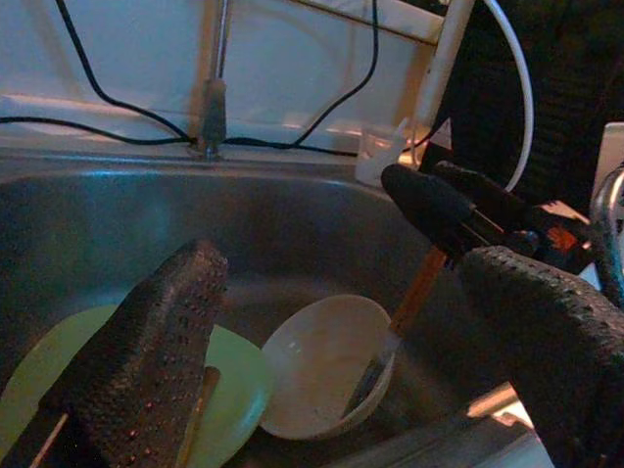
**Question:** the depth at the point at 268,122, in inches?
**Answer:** 22.2

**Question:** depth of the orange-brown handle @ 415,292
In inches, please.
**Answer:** 10.2

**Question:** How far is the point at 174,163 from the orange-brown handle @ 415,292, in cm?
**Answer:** 31.0

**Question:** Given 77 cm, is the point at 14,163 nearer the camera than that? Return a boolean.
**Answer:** True

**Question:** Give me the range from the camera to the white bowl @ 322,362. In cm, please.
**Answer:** 41.9

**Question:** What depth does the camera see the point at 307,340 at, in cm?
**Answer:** 44.0

